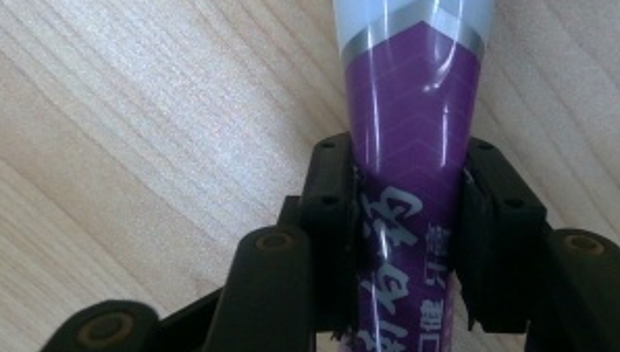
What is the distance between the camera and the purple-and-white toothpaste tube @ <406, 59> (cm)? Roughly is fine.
7 centimeters.
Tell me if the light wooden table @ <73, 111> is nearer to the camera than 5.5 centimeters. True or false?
False.
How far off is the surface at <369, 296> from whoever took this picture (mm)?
82 millimeters.
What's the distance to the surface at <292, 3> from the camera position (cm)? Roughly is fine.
10 centimeters.
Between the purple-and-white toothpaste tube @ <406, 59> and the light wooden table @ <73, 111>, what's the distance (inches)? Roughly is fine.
3 inches.
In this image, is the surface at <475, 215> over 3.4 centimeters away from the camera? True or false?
True.
